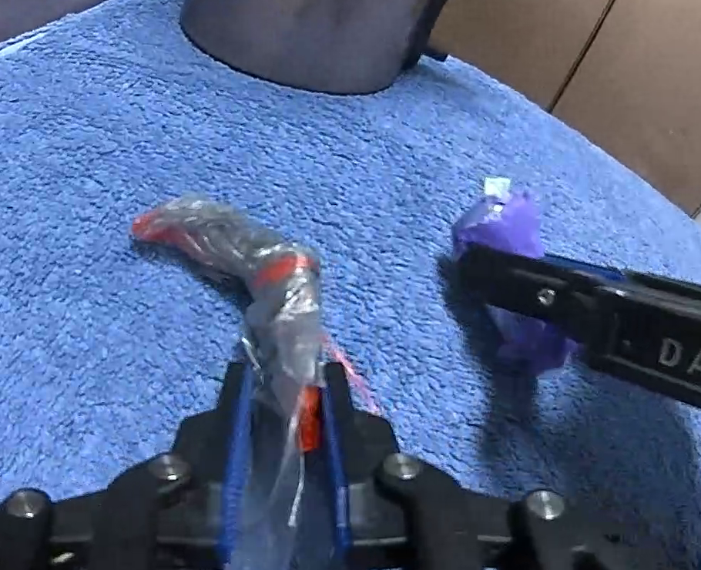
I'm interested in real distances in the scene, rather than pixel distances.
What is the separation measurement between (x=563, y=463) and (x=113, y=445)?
14.7 cm

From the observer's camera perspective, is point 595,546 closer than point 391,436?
Yes

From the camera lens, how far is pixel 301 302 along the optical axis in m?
0.127

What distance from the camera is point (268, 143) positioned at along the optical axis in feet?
0.651

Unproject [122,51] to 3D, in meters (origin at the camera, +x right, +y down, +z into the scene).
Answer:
(-0.118, -0.124, 0.208)

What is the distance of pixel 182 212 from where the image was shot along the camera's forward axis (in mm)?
142

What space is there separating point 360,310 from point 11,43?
0.236 meters

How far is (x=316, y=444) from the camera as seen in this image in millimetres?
115

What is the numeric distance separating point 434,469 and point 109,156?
0.523 ft

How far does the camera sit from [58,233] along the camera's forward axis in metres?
0.135

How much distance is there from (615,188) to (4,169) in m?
0.368

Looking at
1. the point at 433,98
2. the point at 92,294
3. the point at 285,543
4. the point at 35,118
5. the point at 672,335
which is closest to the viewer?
the point at 672,335

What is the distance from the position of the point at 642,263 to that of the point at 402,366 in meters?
0.201

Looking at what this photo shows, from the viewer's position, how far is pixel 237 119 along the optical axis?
202 millimetres

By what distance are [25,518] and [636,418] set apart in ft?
0.715

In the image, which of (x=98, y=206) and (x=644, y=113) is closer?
(x=98, y=206)

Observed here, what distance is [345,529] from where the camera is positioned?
71mm

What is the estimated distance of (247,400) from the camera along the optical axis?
10.5cm

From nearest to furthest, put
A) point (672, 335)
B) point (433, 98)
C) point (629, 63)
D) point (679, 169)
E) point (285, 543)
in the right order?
1. point (672, 335)
2. point (285, 543)
3. point (433, 98)
4. point (629, 63)
5. point (679, 169)

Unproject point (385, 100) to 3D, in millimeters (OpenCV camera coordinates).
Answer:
(22, -106, 259)

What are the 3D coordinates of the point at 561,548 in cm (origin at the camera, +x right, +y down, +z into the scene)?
(3.5, 4.2, 6.2)

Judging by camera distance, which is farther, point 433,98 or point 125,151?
point 433,98

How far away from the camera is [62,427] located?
0.103 metres
